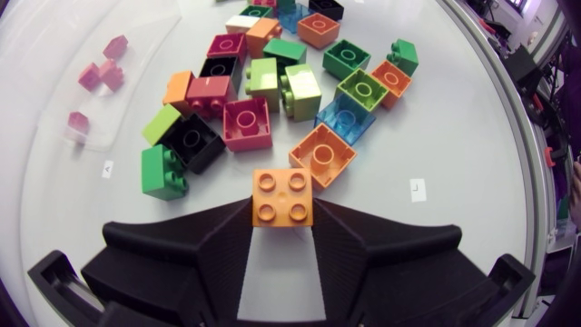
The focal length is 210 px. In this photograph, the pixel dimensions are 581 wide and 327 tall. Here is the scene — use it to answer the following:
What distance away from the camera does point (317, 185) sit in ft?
0.417

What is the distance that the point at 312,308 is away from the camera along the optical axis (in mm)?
107

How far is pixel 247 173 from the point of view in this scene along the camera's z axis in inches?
5.75

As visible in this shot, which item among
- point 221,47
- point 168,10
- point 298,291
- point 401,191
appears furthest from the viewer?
point 168,10

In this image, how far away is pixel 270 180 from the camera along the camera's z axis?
4.25 inches

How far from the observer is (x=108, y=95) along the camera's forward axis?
0.144 metres

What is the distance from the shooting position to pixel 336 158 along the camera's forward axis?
0.136m

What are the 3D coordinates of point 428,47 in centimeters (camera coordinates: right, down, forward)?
(19.8, -13.5, 20.1)

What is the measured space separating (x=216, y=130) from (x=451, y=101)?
24.4cm

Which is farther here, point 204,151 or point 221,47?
point 221,47

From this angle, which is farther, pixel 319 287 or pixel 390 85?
pixel 390 85

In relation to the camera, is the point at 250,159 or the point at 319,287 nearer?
the point at 319,287

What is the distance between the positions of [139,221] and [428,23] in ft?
1.511

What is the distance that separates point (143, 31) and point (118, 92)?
3.18 inches

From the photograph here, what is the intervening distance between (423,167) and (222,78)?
0.175 metres

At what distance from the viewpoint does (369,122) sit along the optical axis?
137mm

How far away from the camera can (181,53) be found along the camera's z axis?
0.205 m

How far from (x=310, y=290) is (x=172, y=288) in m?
0.112

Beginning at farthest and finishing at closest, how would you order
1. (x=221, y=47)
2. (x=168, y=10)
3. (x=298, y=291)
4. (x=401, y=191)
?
(x=168, y=10), (x=221, y=47), (x=401, y=191), (x=298, y=291)

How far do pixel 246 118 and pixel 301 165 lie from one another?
5.2cm

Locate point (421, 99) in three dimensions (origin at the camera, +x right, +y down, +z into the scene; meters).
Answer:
(0.139, -0.049, 0.167)

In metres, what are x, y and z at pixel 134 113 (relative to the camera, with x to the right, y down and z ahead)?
(-0.155, -0.037, 0.175)

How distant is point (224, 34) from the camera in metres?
0.177
